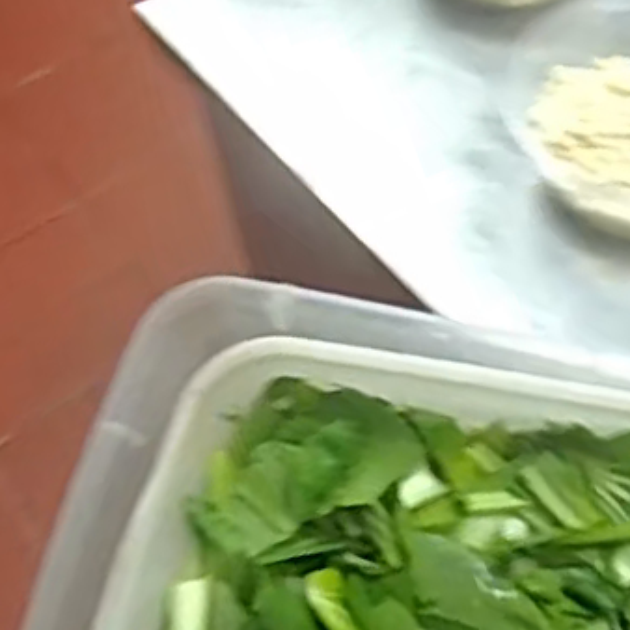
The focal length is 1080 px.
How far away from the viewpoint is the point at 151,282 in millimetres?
1622

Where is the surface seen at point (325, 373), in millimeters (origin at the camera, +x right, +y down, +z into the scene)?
(5, 23, 433)

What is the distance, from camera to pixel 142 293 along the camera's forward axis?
1611mm

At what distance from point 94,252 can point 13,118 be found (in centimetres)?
35.1

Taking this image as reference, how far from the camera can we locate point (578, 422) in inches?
16.26

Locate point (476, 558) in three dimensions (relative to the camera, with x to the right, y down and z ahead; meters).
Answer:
(0.063, 0.094, 0.424)

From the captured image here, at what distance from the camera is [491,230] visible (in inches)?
25.96

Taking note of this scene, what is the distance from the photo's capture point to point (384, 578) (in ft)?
1.34

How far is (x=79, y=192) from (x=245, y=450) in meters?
1.34

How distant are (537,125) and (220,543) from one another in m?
0.35

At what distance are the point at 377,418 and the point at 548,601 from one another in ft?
0.32

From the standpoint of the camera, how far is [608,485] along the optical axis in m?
0.42

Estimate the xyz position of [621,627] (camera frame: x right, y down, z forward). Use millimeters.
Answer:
(118, 120, 416)

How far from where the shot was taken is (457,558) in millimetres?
418

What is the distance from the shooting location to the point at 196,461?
415mm

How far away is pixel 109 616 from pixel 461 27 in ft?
1.69

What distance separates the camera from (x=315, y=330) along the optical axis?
1.463 feet

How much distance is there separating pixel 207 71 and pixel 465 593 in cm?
45.5
